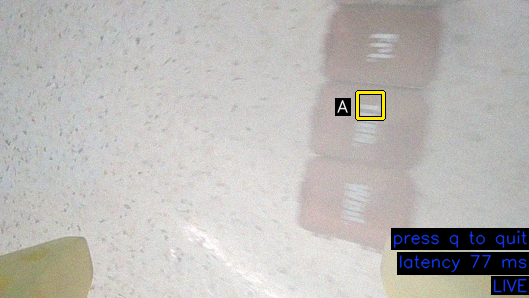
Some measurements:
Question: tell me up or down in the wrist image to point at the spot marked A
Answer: Up.

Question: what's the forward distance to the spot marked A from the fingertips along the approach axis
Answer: Approximately 0.053 m.

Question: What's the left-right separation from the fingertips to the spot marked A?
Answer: 0.049 m to the right.

